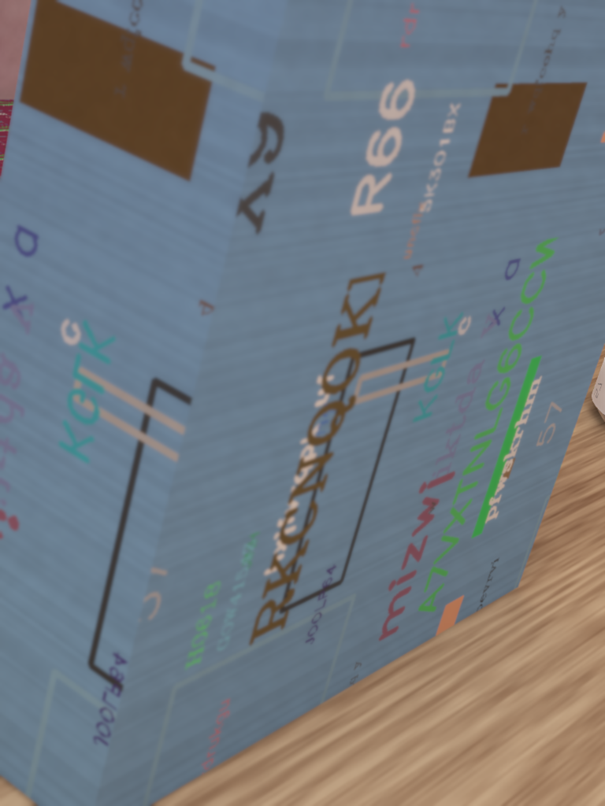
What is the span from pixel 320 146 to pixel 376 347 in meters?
0.061

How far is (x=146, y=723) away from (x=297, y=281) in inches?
3.85

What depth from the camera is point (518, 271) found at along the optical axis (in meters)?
0.350

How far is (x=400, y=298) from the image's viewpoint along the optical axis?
0.308 m

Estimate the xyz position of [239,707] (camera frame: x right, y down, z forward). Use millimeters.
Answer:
(-14, 69, 330)

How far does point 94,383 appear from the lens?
27.5cm

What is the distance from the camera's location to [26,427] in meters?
0.288

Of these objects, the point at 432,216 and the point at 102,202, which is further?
the point at 432,216

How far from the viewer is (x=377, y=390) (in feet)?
1.042

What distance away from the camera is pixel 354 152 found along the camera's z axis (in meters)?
0.269

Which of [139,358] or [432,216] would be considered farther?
[432,216]

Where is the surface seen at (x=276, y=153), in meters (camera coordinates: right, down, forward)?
(-0.005, -0.043, 0.249)

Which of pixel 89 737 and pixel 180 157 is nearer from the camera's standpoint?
pixel 180 157

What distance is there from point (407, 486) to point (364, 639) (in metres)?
0.046

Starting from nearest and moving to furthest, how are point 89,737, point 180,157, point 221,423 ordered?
point 180,157 < point 221,423 < point 89,737

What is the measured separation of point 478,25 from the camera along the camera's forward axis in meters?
0.285

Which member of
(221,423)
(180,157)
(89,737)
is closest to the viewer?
(180,157)

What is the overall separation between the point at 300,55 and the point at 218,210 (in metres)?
0.029

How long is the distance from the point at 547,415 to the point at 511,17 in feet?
0.464

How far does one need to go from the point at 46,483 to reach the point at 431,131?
103 millimetres

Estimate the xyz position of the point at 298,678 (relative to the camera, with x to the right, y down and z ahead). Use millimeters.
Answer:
(-1, 66, 349)

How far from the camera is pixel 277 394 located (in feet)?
0.933

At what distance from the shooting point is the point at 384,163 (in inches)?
10.98
